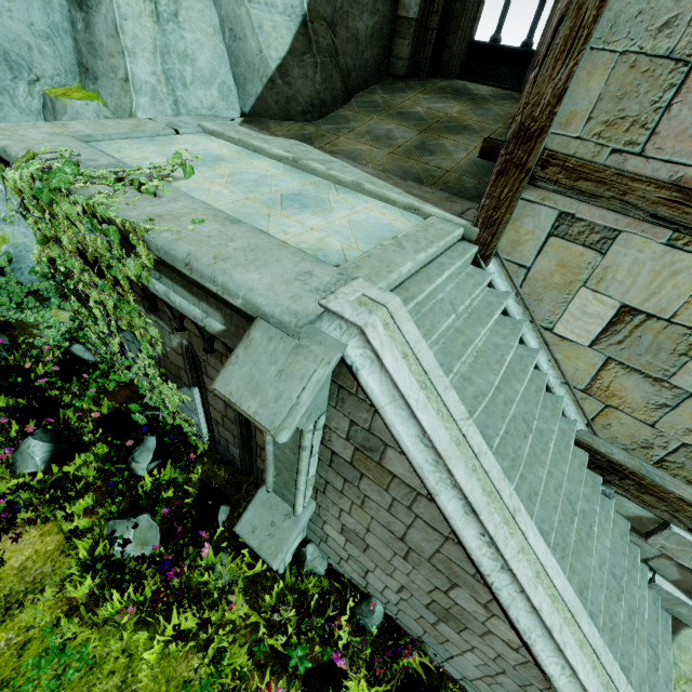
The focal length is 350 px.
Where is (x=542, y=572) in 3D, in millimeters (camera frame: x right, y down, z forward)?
(1593, 1839, 2809)

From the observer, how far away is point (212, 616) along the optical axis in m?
3.88

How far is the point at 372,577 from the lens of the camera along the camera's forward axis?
12.8 ft

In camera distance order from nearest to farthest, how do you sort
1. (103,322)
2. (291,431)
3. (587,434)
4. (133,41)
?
(291,431), (587,434), (103,322), (133,41)

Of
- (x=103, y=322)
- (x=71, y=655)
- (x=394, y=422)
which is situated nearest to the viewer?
(x=394, y=422)

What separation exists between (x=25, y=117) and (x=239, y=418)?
23.4 ft

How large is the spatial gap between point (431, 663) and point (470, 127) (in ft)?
25.9

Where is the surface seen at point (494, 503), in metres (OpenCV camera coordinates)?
(1.15, 1.21, 2.67)

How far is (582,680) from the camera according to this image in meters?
2.70

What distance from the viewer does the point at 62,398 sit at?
5.59 m

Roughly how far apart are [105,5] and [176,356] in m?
5.25

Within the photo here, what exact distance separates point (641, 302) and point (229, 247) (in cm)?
396

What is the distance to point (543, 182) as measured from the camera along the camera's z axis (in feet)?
11.2

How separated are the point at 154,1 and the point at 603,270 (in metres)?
7.25

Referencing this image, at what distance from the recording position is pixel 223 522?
4.89 meters

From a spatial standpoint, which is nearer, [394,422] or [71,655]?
[394,422]

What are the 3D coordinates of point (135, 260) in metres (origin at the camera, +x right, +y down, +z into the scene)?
(-1.80, -0.74, 2.97)

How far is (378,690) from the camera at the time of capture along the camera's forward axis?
141 inches

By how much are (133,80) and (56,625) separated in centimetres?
739

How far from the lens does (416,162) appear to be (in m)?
5.26

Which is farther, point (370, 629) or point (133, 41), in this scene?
point (133, 41)

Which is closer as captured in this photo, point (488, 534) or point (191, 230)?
point (488, 534)

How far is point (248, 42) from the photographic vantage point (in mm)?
5641
